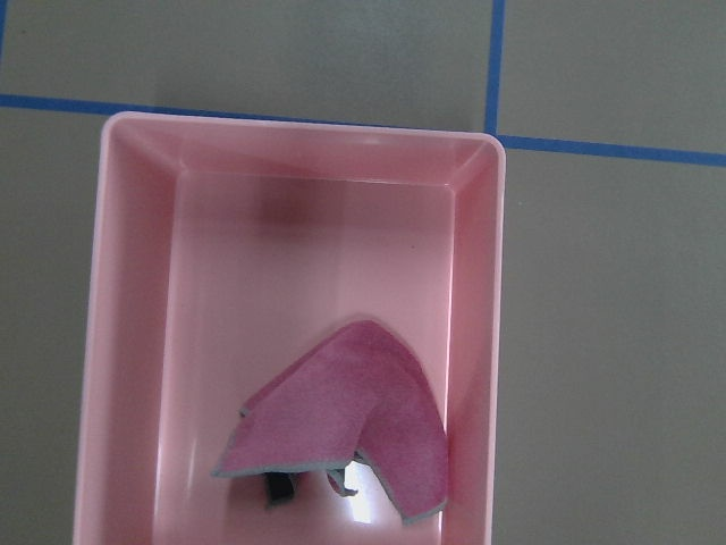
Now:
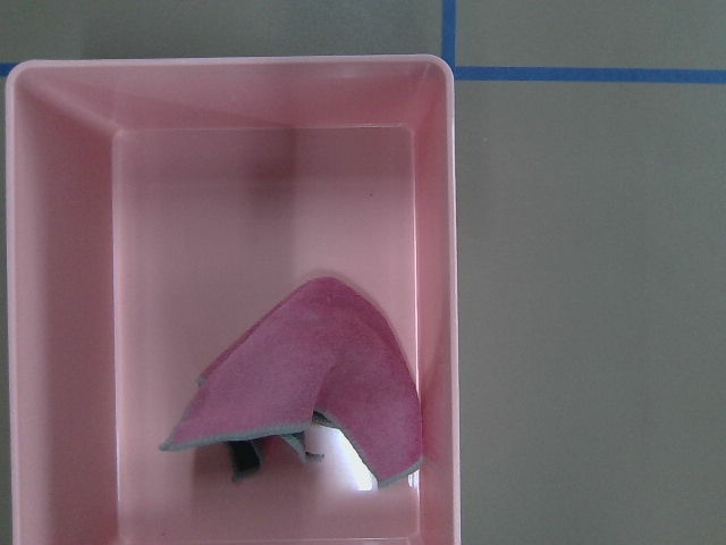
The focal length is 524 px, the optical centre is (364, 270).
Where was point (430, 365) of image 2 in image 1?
[461, 411]
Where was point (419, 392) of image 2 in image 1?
[446, 433]
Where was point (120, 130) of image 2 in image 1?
[185, 170]
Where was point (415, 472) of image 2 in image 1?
[439, 513]
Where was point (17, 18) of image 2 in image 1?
[97, 61]
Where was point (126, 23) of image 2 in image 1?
[197, 73]
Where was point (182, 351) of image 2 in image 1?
[225, 380]
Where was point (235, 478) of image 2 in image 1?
[268, 506]
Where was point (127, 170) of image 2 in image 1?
[188, 208]
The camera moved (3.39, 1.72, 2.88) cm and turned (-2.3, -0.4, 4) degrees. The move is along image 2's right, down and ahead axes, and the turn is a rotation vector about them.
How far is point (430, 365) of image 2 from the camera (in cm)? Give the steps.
In image 1: (461, 411)
Lens distortion: small
With the camera's turn undone = (461, 411) rotated by (2.3, 0.4, -4) degrees = (473, 382)
Parallax in x = 473 - 430 = 43 px
Pixels from centre = 473 - 364 = 109 px
Depth = (focal length · move right - pixels from centre · move ahead) / parallax = (524 · 3.39 - 109 · 2.88) / 43 = (1776.36 - 313.92) / 43 = 1462.44 / 43 = 34.0 cm
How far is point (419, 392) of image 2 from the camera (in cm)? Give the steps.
In image 1: (446, 433)
Lens distortion: small
With the camera's turn undone = (446, 433) rotated by (2.3, 0.4, -4) degrees = (459, 404)
Parallax in x = 459 - 419 = 40 px
Pixels from centre = 459 - 364 = 95 px
Depth = (focal length · move right - pixels from centre · move ahead) / parallax = (524 · 3.39 - 95 · 2.88) / 40 = (1776.36 - 273.6) / 40 = 1502.76 / 40 = 37.6 cm
